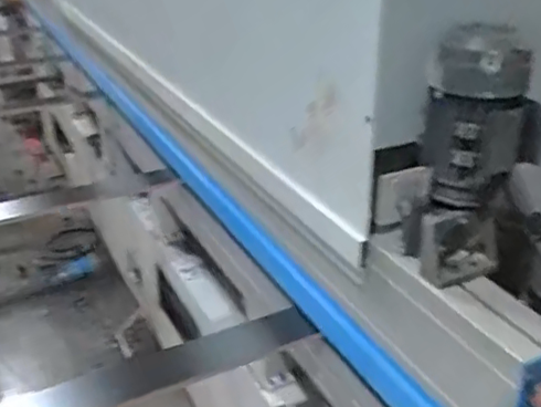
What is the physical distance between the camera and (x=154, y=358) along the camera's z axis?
1.085m

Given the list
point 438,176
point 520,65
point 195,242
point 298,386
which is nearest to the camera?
point 520,65

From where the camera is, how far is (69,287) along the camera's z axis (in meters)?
2.834

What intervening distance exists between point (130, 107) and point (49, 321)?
95.4 cm

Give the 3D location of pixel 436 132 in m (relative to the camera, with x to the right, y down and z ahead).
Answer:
(0.200, -0.086, 0.791)

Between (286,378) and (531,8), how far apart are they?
0.931 m

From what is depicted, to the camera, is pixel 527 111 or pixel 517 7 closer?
pixel 527 111

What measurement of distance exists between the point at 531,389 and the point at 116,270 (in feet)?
7.288

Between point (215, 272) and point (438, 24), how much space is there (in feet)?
4.657

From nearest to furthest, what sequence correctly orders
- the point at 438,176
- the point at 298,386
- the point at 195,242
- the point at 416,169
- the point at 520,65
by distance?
1. the point at 520,65
2. the point at 438,176
3. the point at 416,169
4. the point at 298,386
5. the point at 195,242

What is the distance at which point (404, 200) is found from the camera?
35.93 inches

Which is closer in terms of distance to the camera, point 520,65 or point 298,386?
point 520,65

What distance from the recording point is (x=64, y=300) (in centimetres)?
282.6

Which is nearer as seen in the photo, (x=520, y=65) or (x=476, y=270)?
(x=520, y=65)

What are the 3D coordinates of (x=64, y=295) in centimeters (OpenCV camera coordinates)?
(-86.8, 38.8, 282.9)

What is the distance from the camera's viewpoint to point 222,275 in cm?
211.6

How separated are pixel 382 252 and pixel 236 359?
301 millimetres

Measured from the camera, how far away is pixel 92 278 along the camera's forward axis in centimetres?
283.3

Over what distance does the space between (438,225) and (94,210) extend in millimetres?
2289

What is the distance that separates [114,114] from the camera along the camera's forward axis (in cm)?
287.6

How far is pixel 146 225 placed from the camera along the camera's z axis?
86.24 inches

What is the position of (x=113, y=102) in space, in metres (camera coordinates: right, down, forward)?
(-0.650, -0.418, 2.752)

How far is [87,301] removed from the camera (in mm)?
2810
